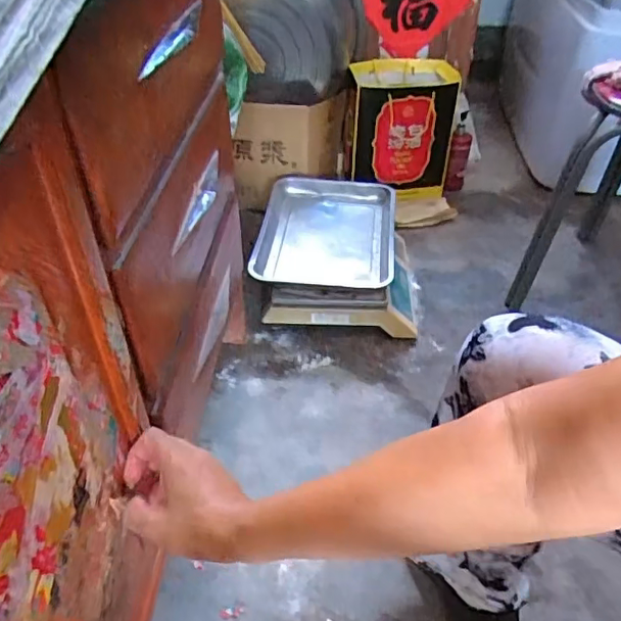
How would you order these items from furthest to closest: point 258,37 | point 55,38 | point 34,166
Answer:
point 258,37 → point 34,166 → point 55,38

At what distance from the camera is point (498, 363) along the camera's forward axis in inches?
18.63

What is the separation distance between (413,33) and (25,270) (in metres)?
1.461

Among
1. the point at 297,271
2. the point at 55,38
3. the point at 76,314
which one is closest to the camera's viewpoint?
the point at 55,38

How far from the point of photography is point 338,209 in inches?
50.06

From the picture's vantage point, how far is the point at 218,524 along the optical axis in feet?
1.408

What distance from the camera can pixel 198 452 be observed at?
48.3 centimetres

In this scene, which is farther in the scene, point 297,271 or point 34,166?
point 297,271

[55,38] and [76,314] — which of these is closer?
[55,38]

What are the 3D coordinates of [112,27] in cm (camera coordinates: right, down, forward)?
(-14.9, -21.3, 43.0)

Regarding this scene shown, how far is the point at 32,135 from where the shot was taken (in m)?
0.325

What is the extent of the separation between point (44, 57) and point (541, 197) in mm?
1427

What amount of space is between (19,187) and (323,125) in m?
1.117

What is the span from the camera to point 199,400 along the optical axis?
1.001 m

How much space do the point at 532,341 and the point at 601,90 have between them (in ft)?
2.365

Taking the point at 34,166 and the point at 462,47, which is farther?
the point at 462,47

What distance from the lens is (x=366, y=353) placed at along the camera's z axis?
111.3 cm

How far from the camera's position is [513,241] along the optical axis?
138.7 centimetres

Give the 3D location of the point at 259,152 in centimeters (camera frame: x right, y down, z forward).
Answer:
(-12.0, -37.5, 135.9)

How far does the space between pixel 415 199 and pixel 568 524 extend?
1.214 metres

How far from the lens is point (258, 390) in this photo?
1043mm

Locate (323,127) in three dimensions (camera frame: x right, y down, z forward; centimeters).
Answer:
(3.0, -43.6, 135.7)

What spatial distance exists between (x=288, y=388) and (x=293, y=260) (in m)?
0.252
